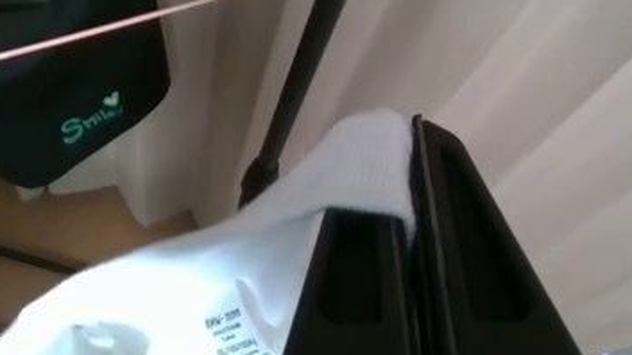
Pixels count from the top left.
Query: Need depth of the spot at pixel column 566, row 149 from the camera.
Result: 32.3 inches
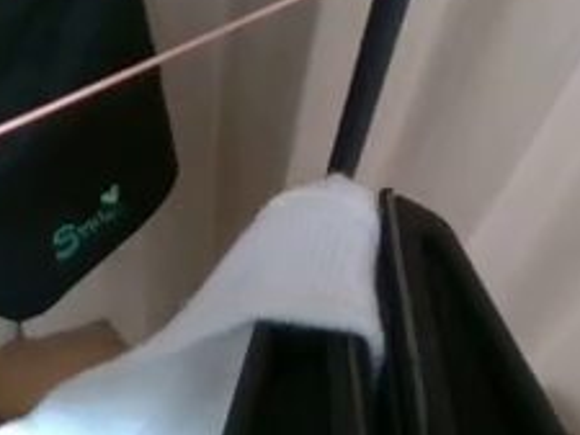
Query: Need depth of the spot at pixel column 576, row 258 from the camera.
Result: 40.7 inches
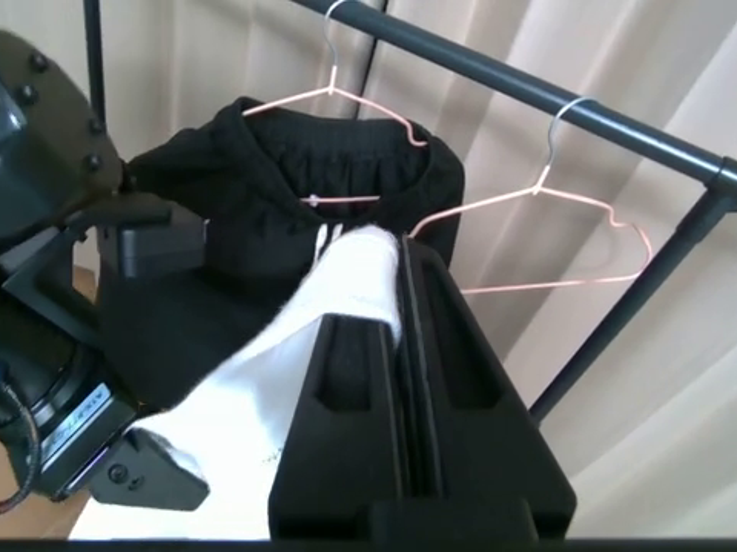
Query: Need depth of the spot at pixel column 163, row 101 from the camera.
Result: 38.4 inches
